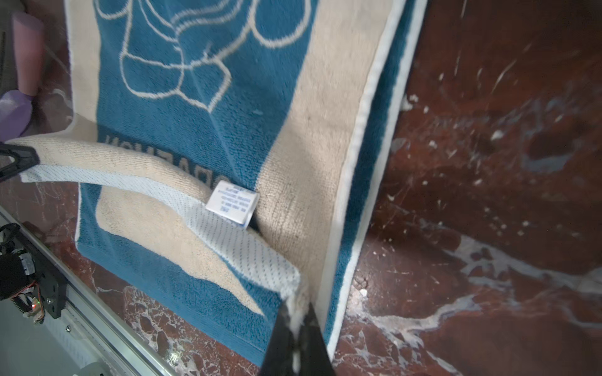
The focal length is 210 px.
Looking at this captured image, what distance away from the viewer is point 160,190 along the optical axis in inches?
6.68

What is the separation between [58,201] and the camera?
316 mm

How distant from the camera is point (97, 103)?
23.0 centimetres

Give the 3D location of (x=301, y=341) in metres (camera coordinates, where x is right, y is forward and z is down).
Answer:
(0.003, 0.071, 0.048)

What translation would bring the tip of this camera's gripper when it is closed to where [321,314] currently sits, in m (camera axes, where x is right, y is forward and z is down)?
(0.018, 0.036, 0.022)

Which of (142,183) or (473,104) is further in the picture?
(142,183)

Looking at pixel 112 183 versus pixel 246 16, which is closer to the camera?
pixel 246 16

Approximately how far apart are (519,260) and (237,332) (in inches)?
8.14

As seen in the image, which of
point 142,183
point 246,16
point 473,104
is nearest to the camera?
point 473,104

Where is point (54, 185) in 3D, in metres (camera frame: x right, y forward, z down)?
(-0.357, 0.316, -0.005)

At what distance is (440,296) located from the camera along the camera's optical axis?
13.3cm

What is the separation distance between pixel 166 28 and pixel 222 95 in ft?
0.293

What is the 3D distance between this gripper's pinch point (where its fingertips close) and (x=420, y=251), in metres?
0.092

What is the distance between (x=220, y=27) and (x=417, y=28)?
0.130 m

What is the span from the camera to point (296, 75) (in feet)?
0.443

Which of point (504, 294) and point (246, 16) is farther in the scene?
point (246, 16)

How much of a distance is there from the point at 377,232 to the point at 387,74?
0.094 meters

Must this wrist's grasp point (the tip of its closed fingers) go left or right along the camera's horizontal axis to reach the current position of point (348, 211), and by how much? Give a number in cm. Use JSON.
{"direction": "right", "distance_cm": 3.8}

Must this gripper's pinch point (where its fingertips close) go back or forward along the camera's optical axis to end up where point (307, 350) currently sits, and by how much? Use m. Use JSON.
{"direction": "back", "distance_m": 0.028}

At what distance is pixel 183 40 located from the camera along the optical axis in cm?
16.6

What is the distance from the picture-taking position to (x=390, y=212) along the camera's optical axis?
5.48 inches

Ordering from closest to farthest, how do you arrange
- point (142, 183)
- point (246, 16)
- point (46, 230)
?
point (246, 16), point (142, 183), point (46, 230)

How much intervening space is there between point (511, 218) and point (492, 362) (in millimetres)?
82

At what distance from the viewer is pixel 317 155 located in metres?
0.136

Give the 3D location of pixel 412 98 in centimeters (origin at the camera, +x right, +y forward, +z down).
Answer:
(7.2, 12.8, -5.2)

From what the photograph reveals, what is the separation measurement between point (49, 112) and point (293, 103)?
386 mm

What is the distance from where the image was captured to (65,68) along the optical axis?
0.272 meters
